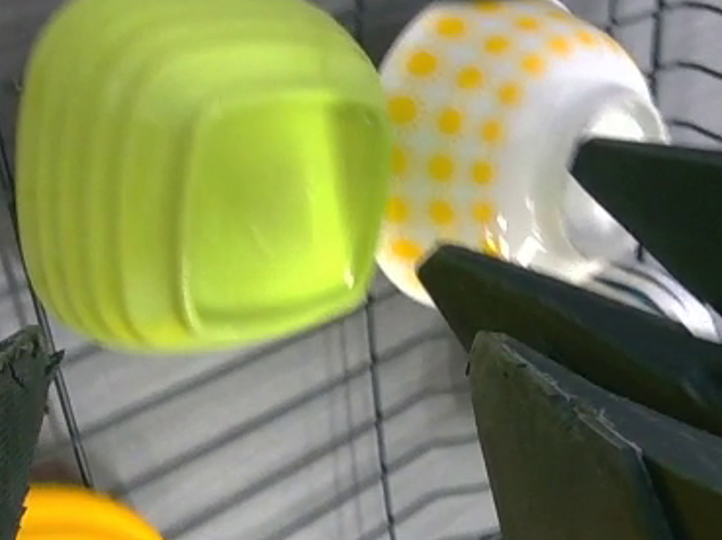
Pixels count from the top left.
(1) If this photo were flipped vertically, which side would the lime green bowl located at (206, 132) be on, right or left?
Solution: left
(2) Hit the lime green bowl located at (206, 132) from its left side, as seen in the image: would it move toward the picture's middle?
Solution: yes
